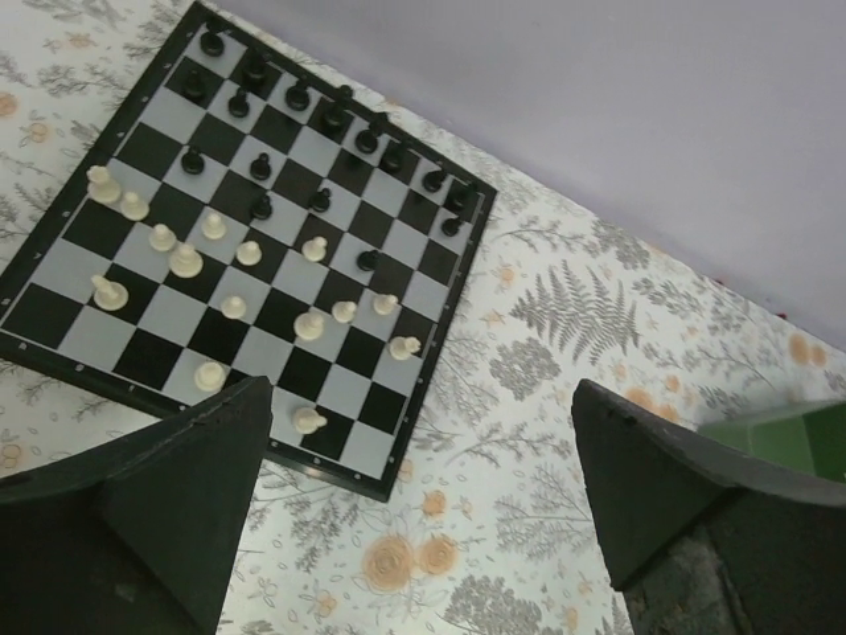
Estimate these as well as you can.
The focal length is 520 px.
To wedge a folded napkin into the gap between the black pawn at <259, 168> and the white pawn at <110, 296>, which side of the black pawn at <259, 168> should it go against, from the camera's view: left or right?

Left.

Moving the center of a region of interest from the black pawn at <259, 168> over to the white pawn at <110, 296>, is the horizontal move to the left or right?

Left.

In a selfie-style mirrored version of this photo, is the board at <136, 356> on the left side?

No.

